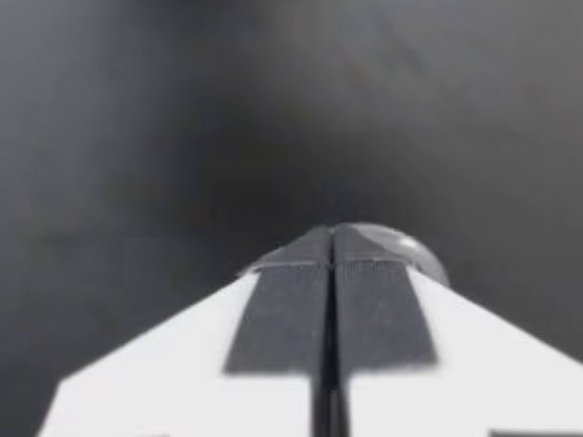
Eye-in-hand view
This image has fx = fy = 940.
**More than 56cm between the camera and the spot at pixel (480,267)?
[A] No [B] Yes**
[A] No

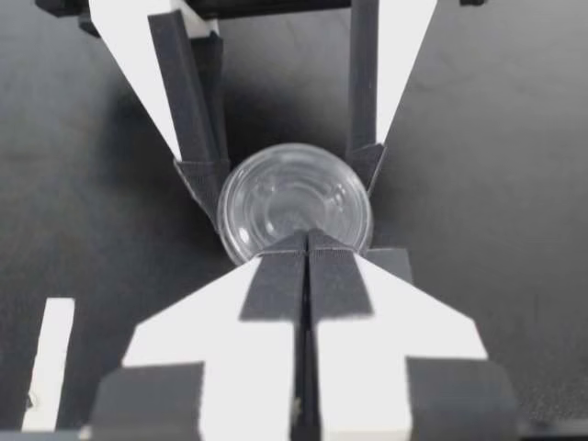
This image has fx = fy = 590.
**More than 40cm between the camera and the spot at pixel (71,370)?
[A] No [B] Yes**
[A] No

